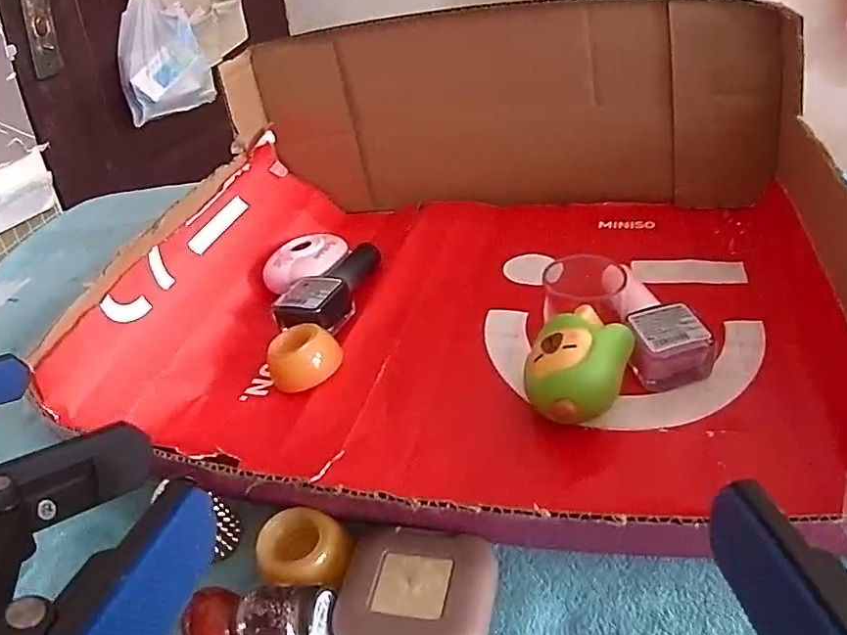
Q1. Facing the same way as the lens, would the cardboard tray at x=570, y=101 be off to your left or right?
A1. right

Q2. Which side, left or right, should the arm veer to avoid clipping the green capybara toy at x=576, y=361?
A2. left

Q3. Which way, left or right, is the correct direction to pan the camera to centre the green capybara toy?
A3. right

